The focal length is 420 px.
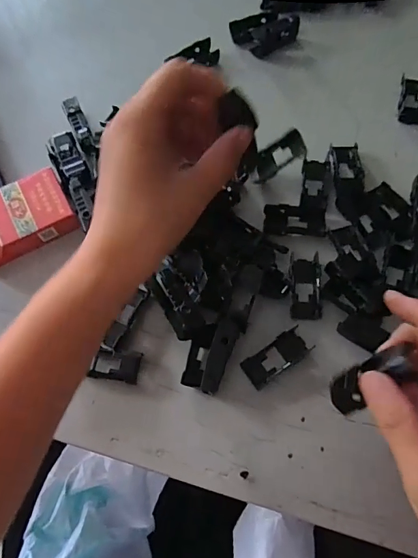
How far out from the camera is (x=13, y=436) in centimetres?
20.0

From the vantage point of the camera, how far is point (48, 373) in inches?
8.13

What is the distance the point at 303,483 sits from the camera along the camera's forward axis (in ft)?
0.93

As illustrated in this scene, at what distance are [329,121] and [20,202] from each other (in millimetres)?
291

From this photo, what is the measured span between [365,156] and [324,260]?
4.64 inches

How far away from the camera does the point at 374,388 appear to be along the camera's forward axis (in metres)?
0.22

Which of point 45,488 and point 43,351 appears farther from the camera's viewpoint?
point 45,488

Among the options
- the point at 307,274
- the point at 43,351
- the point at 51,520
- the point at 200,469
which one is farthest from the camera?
the point at 51,520

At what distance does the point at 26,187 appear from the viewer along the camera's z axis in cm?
35.1

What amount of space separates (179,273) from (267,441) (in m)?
0.14

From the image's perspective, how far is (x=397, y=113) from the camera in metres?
0.40

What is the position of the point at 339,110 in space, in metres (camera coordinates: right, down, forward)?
(0.127, -0.164, 0.405)

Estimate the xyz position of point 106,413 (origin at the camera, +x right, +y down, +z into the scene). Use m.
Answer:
(-0.075, 0.099, 0.305)

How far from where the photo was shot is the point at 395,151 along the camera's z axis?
0.39 m

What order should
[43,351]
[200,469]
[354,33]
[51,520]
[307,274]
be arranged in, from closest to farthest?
[43,351] → [200,469] → [307,274] → [51,520] → [354,33]

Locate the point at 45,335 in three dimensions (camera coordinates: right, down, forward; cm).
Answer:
(-7.9, 2.7, 20.0)

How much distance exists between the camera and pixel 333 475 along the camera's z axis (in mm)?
286

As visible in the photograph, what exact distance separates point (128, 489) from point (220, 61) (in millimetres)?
451

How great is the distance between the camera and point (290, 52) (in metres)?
0.44

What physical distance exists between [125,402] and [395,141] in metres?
0.33

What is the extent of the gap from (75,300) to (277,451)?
7.21 inches

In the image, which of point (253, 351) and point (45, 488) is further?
point (45, 488)

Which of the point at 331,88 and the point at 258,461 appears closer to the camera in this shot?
the point at 258,461
